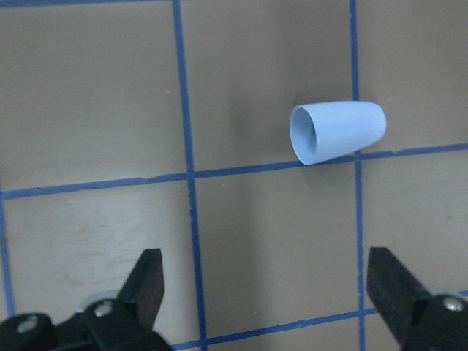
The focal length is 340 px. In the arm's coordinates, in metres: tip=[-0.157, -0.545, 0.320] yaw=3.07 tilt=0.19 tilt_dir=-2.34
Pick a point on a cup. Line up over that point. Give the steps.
Cup: pixel (344, 130)
Spot straight below the gripper: (225, 189)
Error right in the image ~ 0.141 m
Error up in the image ~ 0.074 m
Image right, in the arm's axes = (cos(yaw), sin(yaw)) = (cos(3.07), sin(3.07)) = (-0.997, 0.072)
Image up, in the arm's axes = (-sin(yaw), cos(yaw)) = (-0.072, -0.997)
Move = error right * image right + error up * image up = 0.141 * (-0.997, 0.072) + 0.074 * (-0.072, -0.997) = (-0.146, -0.064) m
New position = tip + move = (-0.157, -0.545) + (-0.146, -0.064) = (-0.303, -0.609) m
Distance to move = sqrt((-0.146)**2 + (-0.064)**2) = 0.159 m
Lined up already (within 0.02 m)? 0.159 >= 0.02, so no
